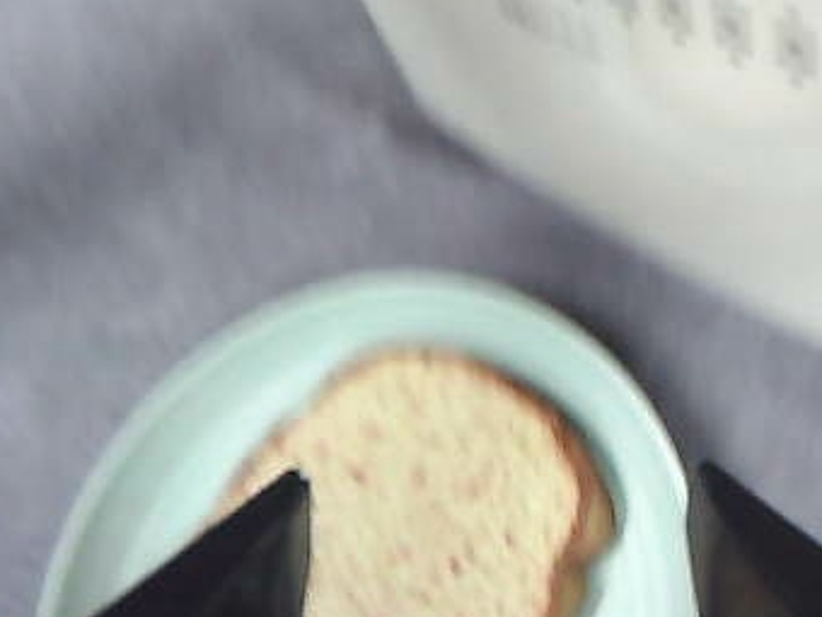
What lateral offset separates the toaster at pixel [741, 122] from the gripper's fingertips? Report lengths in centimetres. 5 to the right
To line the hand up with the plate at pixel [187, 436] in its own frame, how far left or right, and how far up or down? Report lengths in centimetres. 10 to the left, 12 down
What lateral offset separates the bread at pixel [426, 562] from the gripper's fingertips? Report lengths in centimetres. 2 to the left
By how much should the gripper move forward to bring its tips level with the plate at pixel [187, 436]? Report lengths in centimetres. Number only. 21
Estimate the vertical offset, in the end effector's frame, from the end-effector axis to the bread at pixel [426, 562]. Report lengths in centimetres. 12 down
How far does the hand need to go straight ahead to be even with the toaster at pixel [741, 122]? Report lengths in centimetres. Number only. 13
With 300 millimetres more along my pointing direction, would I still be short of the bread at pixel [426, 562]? No
